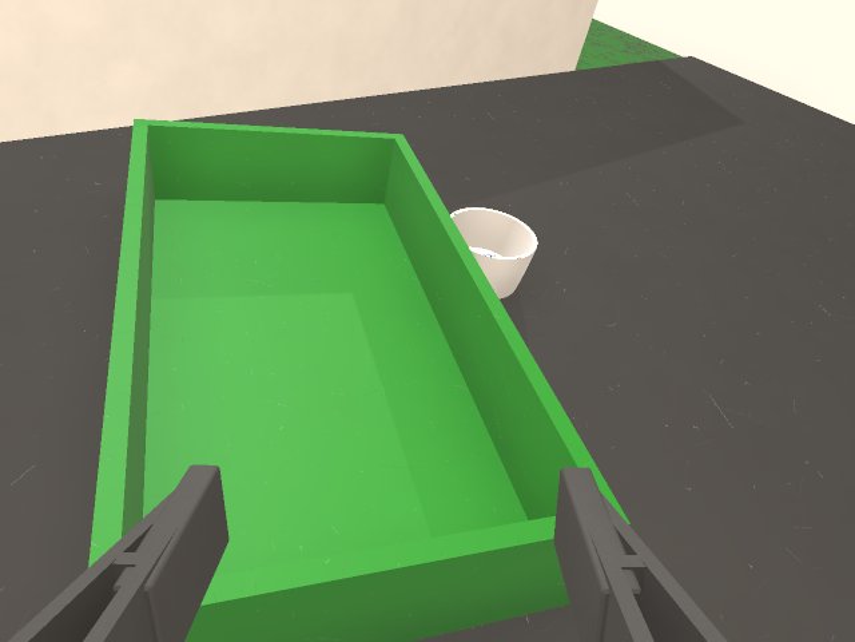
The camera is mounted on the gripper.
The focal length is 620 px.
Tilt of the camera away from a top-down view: 51°
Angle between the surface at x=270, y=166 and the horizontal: 90°
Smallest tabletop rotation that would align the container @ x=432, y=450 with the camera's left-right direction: 73°
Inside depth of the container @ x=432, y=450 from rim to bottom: 0.052 metres
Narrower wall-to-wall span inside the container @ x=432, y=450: 0.159 metres
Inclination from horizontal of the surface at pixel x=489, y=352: 90°
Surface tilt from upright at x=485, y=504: 90°
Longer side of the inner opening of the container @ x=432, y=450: 0.300 metres
